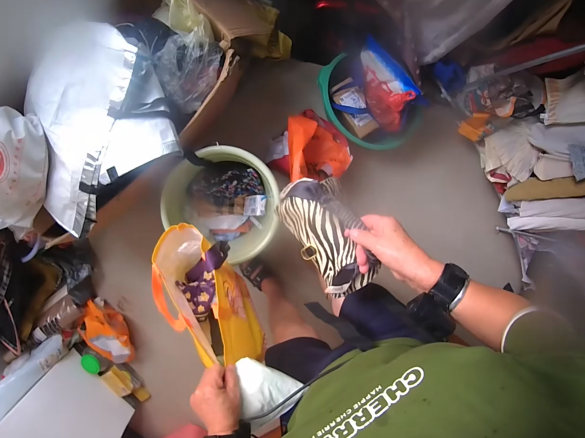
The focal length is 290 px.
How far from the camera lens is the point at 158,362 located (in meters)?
1.095

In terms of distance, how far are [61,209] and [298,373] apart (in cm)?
67.0

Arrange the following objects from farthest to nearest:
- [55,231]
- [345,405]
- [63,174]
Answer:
1. [55,231]
2. [63,174]
3. [345,405]

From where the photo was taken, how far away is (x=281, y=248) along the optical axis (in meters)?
1.005

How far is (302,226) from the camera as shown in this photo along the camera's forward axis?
21.19 inches

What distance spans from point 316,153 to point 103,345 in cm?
115.5

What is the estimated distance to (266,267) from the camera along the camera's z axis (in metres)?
1.010

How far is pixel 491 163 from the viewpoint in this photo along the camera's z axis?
963 mm

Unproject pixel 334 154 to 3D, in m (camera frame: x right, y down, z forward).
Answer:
(0.151, -0.229, 1.012)

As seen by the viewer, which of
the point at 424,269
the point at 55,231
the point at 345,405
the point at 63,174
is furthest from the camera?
the point at 55,231

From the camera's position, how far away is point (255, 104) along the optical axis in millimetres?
1021

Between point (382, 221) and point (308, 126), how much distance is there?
0.592 m

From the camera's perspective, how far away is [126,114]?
515 mm

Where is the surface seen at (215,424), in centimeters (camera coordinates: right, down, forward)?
(-10.2, 30.0, 33.5)

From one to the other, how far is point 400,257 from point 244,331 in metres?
0.357

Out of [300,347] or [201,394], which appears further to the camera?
[300,347]

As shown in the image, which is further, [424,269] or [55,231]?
[55,231]

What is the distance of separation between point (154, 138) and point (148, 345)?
0.999m

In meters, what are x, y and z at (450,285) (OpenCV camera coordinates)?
(0.202, 0.081, 0.322)

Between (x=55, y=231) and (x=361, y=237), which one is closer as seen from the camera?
(x=361, y=237)

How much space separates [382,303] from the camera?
559 millimetres

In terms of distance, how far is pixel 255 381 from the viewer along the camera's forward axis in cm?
40.4

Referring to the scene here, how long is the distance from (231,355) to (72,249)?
0.957 meters
